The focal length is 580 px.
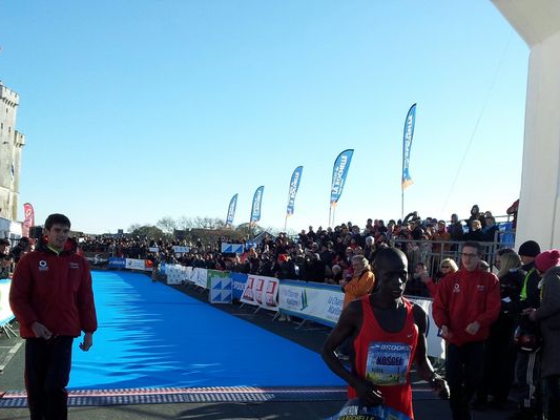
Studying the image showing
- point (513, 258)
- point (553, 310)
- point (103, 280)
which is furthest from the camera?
point (103, 280)

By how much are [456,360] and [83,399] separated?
409cm

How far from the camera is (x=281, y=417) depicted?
20.5ft

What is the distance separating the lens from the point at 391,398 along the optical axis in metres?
3.14

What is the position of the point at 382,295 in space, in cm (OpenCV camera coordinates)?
(56, 47, 319)

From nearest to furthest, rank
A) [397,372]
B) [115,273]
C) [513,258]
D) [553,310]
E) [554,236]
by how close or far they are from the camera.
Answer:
[397,372] < [553,310] < [513,258] < [554,236] < [115,273]

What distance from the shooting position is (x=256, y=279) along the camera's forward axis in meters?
18.5

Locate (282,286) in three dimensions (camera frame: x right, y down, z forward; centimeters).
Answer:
(6, 211, 1607)

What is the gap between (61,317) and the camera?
4767 millimetres

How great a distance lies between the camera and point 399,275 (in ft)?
10.4

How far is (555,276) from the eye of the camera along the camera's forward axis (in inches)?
224

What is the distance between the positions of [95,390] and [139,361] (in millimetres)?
1978

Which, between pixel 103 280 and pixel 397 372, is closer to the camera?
pixel 397 372

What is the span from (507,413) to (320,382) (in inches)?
95.8

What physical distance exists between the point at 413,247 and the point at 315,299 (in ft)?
8.57

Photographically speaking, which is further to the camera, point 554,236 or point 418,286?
point 418,286

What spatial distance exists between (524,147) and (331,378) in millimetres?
4945

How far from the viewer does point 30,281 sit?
4743mm

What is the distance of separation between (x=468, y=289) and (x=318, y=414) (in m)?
2.19

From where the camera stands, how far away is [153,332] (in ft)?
40.9

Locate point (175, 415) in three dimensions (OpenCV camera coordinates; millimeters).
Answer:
(-1105, 2182, 6148)

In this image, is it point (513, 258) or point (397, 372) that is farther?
point (513, 258)

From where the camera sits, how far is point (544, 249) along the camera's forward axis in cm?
895
